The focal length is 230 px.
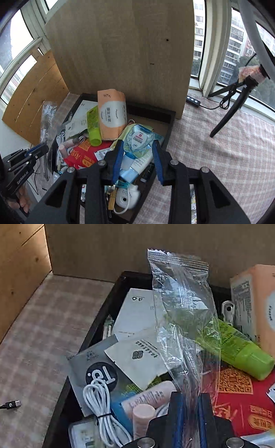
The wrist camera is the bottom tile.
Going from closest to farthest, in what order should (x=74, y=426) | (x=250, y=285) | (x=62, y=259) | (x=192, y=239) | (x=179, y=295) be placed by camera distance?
(x=179, y=295) < (x=250, y=285) < (x=74, y=426) < (x=192, y=239) < (x=62, y=259)

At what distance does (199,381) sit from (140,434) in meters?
0.089

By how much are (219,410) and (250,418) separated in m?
0.029

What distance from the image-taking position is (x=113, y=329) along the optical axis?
0.981 ft

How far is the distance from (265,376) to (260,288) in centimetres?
9.3

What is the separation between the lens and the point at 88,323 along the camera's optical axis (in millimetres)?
360

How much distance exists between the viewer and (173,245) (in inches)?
12.30

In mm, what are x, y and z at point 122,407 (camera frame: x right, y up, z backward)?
(-17, -72, -221)

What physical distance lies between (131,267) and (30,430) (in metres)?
0.296

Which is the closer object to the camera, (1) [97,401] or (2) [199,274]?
(2) [199,274]

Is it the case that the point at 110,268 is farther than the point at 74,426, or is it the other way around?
the point at 110,268

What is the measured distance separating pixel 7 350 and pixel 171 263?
0.330 m

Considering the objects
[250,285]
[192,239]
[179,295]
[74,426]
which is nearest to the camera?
[179,295]

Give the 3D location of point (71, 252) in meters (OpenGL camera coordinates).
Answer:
(-0.131, 0.154, -0.394)

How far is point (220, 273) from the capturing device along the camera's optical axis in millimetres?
311

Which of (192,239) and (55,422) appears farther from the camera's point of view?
(192,239)

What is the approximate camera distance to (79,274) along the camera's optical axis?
42.4 centimetres

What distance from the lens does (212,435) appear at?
0.251ft

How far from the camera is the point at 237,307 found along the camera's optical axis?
25.7 cm

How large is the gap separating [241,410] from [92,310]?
282 millimetres

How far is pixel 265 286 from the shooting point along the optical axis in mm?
204

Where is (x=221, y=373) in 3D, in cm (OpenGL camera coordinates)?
(8.4, -3.8, -21.3)

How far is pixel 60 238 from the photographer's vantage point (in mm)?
383
